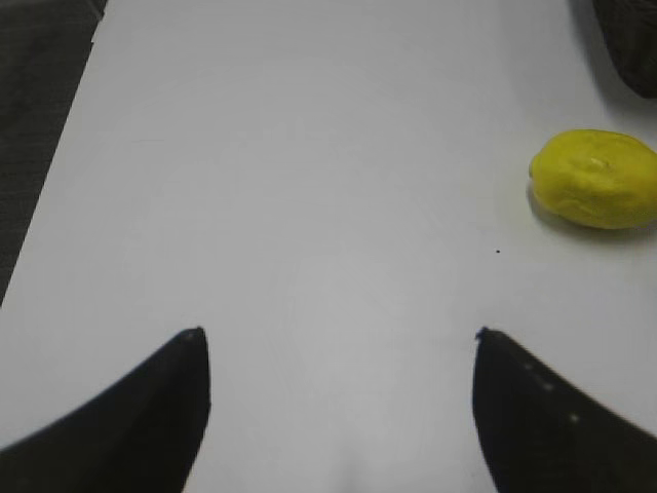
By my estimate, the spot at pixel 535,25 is 471 millimeters from the camera.
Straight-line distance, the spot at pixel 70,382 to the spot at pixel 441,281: 264 millimeters.
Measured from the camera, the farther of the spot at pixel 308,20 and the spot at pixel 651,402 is the spot at pixel 308,20.
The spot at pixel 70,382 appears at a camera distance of 346 millimeters.
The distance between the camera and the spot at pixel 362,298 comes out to 355 millimeters.
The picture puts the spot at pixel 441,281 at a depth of 355 millimeters.
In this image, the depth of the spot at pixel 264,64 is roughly 481 millimeters.
